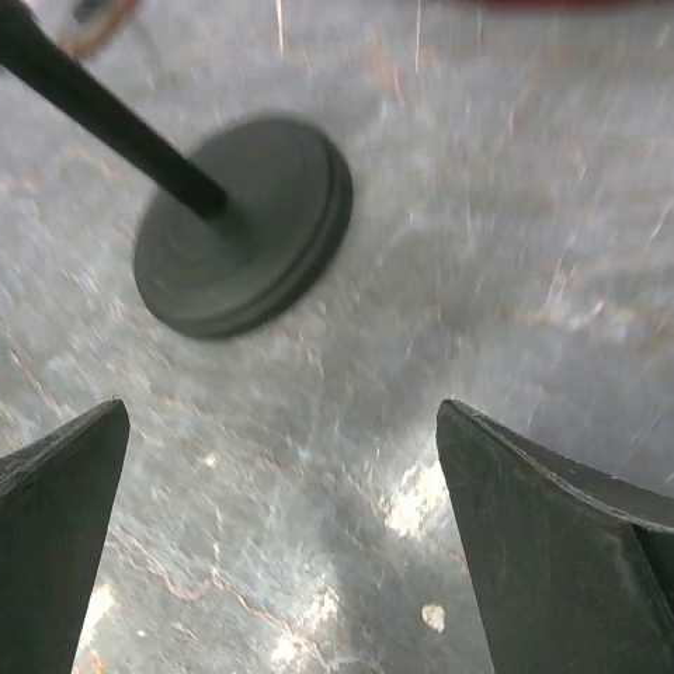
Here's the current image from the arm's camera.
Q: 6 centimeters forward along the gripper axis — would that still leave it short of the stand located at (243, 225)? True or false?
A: True
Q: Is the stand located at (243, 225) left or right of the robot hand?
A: left
